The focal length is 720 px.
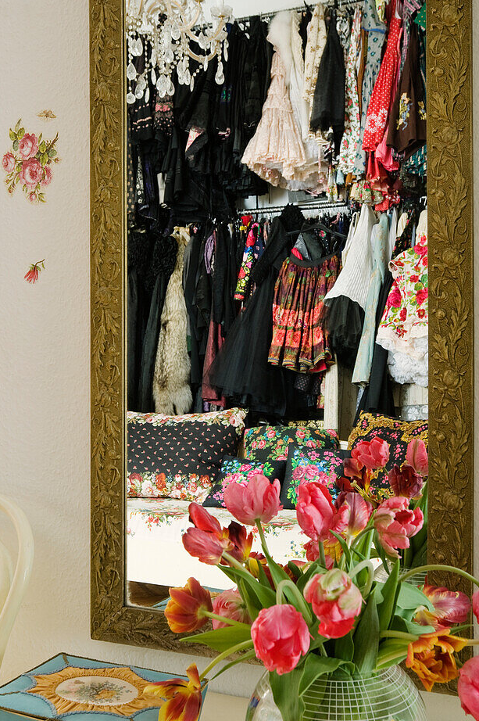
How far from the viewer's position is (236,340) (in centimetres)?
120

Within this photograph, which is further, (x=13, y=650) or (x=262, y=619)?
(x=13, y=650)

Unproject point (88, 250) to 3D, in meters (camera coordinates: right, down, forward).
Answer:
(-0.28, -0.21, 1.35)

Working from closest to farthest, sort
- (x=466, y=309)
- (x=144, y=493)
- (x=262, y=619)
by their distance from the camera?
(x=262, y=619) → (x=466, y=309) → (x=144, y=493)

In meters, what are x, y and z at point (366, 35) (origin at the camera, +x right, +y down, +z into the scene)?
(0.20, -0.51, 1.12)

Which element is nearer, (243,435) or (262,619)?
(262,619)

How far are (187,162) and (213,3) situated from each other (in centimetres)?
26

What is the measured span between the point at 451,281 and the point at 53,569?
3.00ft

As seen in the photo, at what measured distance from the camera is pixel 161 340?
1253 mm

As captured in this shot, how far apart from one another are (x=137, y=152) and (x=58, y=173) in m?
0.20

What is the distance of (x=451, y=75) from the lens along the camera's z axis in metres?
1.07

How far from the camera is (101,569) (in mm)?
1300

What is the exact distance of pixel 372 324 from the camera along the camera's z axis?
1123 millimetres

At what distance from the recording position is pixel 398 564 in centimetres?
85

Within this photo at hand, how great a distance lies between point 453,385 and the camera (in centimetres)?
108

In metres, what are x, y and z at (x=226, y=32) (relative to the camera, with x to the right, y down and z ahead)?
(-0.02, -0.55, 1.21)

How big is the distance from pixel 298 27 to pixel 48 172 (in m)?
0.54

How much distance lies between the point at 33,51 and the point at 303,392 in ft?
2.78

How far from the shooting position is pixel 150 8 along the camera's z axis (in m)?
1.26

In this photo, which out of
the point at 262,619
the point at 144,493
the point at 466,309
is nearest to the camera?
the point at 262,619

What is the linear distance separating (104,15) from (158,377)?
649 millimetres

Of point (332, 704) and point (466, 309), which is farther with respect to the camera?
point (466, 309)

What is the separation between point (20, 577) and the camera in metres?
1.28
